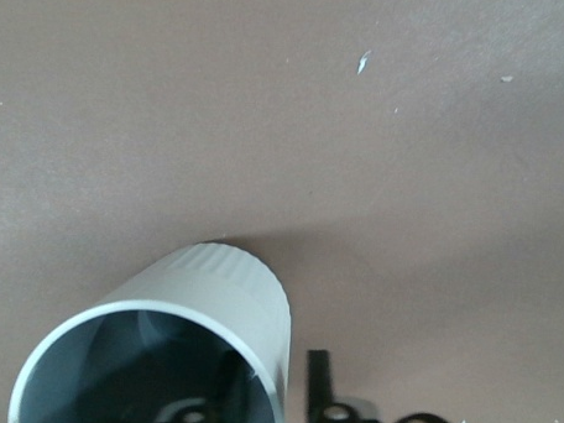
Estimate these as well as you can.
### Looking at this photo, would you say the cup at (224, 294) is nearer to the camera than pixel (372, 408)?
Yep.

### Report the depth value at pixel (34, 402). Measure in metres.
0.145

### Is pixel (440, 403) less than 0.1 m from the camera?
Nope.

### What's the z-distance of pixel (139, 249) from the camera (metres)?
0.232

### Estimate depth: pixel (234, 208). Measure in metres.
0.226

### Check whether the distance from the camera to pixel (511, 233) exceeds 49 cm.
Nope.

